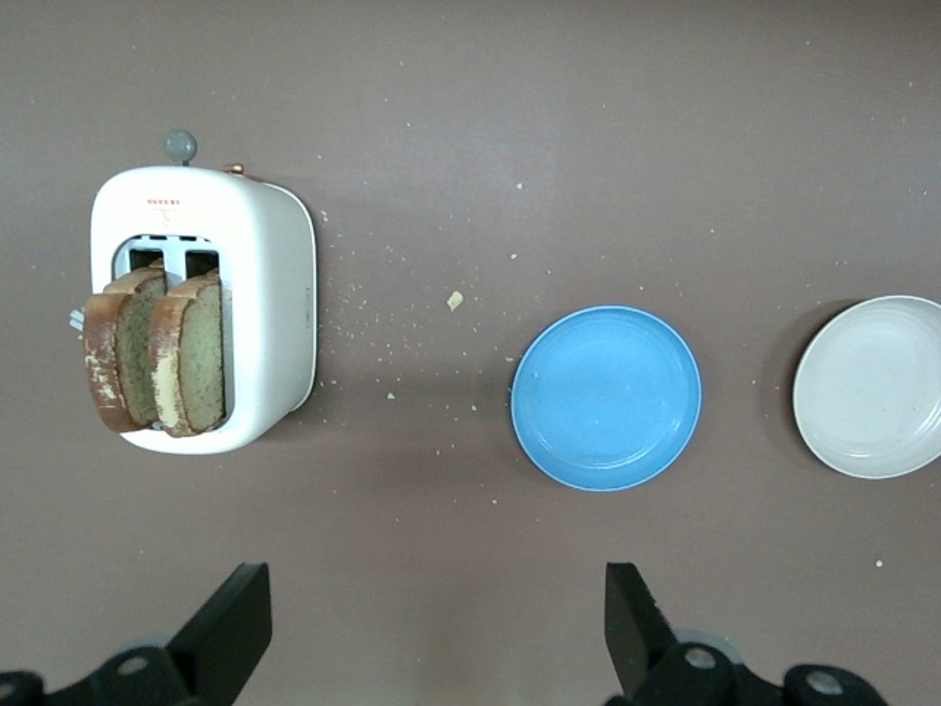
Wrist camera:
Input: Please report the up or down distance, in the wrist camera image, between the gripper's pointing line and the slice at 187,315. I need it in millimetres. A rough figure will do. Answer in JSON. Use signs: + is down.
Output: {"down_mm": -73}
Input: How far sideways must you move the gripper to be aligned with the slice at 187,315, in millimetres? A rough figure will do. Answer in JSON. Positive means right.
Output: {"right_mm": -180}
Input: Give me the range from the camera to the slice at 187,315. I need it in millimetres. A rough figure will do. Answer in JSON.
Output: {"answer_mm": 375}
